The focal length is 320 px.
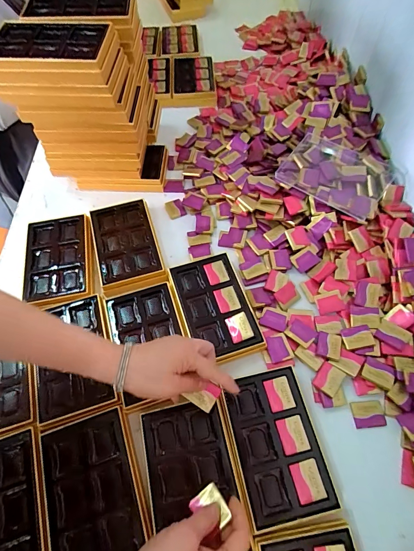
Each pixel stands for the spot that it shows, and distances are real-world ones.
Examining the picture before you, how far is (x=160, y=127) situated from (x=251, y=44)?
449 mm

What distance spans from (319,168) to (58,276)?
491mm

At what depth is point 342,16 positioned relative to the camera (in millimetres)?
1046

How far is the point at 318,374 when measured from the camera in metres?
0.443

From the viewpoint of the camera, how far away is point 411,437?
402 mm

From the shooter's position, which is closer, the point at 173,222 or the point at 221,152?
the point at 173,222

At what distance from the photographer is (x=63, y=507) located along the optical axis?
363mm

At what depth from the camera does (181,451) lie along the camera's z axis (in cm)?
39.0

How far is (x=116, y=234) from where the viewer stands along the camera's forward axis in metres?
0.560

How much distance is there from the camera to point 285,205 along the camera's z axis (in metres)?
0.569

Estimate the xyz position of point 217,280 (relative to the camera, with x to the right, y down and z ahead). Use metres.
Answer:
(0.017, 0.007, 0.505)

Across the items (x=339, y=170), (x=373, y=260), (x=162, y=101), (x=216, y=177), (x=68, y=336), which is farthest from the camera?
(x=162, y=101)

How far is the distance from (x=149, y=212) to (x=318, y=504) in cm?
49.6

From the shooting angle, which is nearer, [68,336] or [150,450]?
[68,336]

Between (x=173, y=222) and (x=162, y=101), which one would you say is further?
(x=162, y=101)

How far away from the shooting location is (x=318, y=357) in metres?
0.459

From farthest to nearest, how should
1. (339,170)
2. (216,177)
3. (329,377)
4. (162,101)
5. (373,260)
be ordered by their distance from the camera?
(162,101), (216,177), (339,170), (373,260), (329,377)

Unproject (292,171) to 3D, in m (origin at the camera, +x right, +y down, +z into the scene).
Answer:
(0.156, -0.189, 0.590)

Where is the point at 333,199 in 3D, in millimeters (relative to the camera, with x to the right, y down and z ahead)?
(213, -127, 543)

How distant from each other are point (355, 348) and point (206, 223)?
31.8cm

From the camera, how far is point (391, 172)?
556 millimetres

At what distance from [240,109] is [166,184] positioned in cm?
28.1

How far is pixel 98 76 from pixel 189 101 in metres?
0.386
